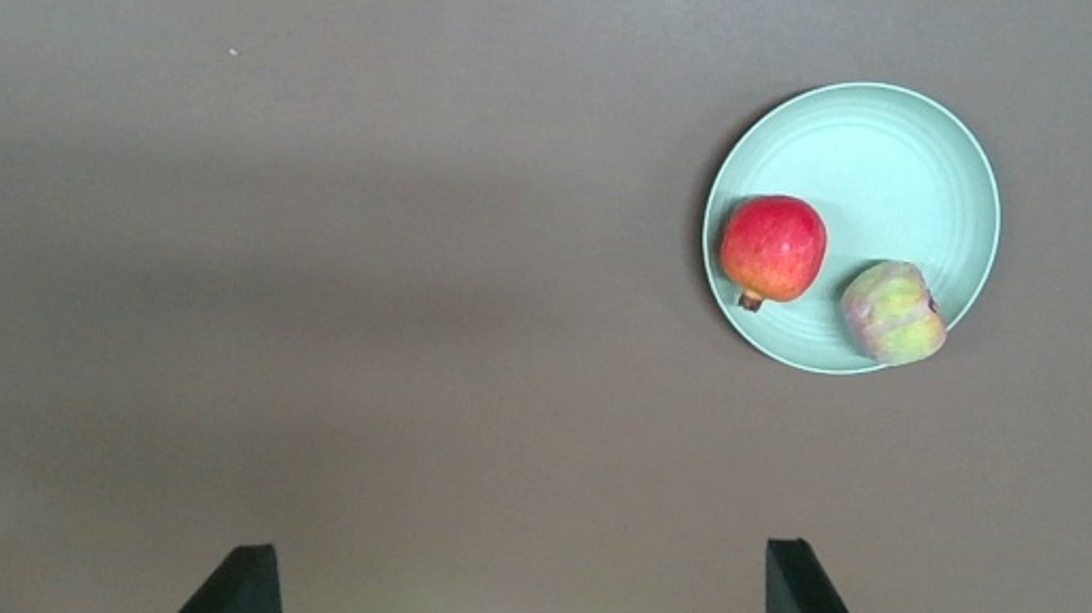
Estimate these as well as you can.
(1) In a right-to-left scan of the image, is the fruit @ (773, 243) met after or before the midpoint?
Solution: before
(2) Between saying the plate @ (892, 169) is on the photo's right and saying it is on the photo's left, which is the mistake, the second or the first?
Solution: the second
